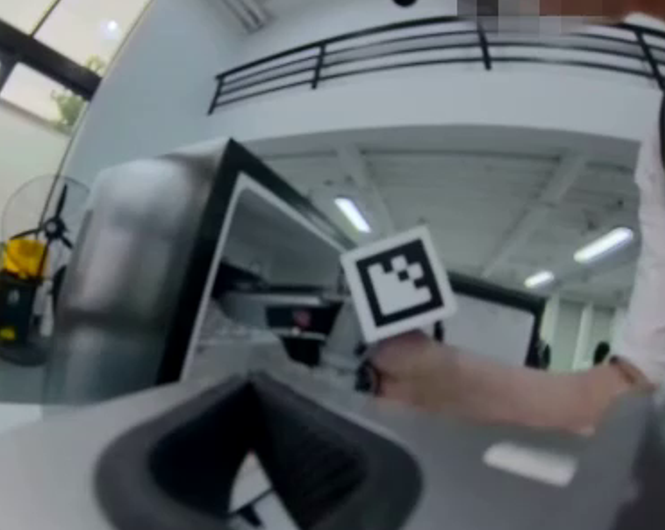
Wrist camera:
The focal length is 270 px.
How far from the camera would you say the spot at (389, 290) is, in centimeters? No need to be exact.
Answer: 19
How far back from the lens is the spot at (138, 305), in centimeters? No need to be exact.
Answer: 19
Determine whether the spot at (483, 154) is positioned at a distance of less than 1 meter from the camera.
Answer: No.
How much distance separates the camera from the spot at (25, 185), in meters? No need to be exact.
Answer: 1.31
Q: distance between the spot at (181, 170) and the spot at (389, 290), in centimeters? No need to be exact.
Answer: 20
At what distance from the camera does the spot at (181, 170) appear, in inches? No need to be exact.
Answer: 8
